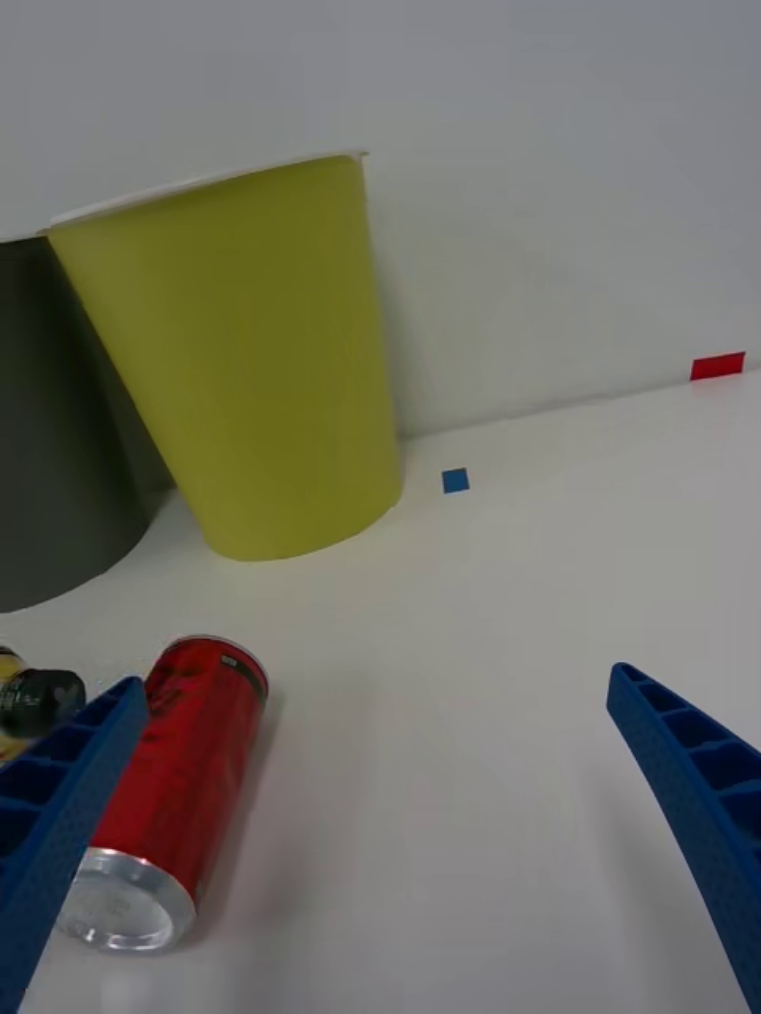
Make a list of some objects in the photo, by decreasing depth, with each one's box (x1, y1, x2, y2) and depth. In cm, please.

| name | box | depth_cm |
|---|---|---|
| dark gray bucket | [0, 238, 147, 612] | 44.0 |
| yellow bucket | [49, 154, 401, 559] | 33.9 |
| bottle with black cap | [0, 646, 86, 740] | 27.6 |
| red soda can | [57, 637, 268, 952] | 18.4 |

